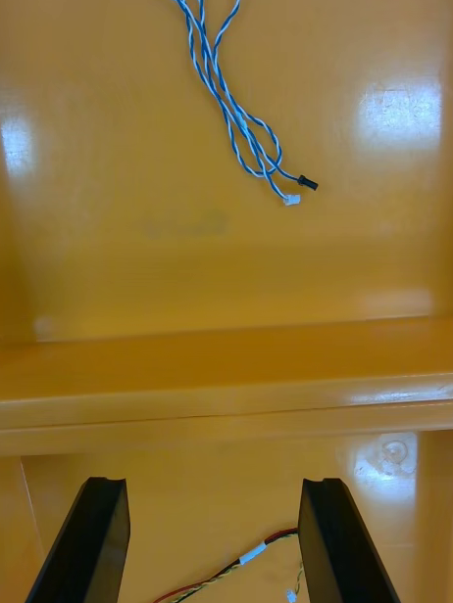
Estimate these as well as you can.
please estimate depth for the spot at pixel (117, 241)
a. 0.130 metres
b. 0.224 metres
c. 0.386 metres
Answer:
b. 0.224 metres
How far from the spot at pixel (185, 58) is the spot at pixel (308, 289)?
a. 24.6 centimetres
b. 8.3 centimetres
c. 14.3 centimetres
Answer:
c. 14.3 centimetres
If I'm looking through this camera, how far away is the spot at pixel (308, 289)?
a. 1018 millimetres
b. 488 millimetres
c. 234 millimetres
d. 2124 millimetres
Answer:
c. 234 millimetres
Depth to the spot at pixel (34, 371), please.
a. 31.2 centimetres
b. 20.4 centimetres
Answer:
b. 20.4 centimetres
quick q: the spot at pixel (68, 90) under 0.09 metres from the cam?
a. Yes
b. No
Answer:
b. No
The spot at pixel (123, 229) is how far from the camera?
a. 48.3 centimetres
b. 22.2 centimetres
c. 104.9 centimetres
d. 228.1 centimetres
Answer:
b. 22.2 centimetres
